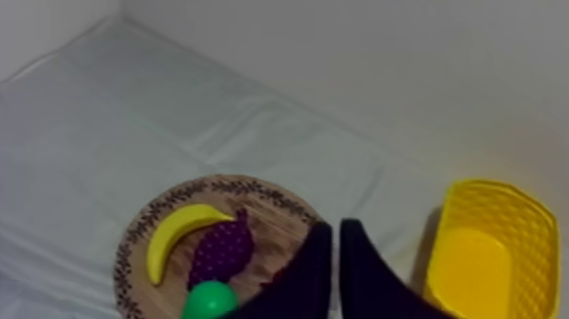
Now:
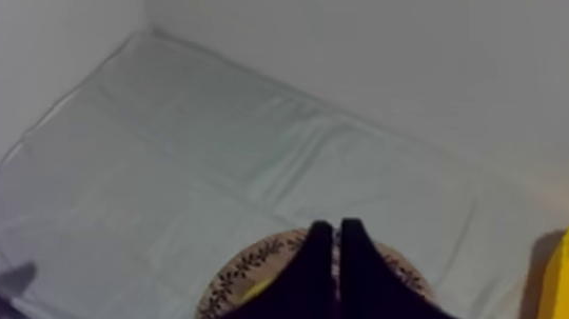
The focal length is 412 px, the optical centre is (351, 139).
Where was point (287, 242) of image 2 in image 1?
[210, 184]
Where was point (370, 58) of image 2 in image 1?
[299, 45]
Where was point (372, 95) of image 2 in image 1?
[299, 79]
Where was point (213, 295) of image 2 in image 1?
[142, 219]
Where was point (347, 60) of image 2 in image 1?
[281, 47]
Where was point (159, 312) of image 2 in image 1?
[92, 231]
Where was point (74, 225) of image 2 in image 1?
[30, 159]
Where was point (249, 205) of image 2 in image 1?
[184, 155]
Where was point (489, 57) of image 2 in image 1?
[392, 41]
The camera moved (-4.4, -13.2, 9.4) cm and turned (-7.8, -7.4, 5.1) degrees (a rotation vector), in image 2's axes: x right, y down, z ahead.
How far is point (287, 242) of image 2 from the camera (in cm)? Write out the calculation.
Match in image 1: (210, 184)
Lens distortion: too large to triangulate
Estimated depth: about 51.1 cm
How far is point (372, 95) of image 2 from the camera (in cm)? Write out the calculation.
Match in image 1: (299, 79)
Lens distortion: small
Without the rotation = (299, 79) rotated by (7.8, 7.4, -5.1) degrees = (344, 24)
Shift in y = 24 - 95 = -71 px
Pixels from centre = 24 - 139 = -115 px
Depth = (focal length * move down - pixels from centre * move ahead) / shift = (412 * (-13.2) - (-115) * 9.4) / (-71) = (-5438.4 - (-1081)) / (-71) = -4357.4 / (-71) = 61.4 cm
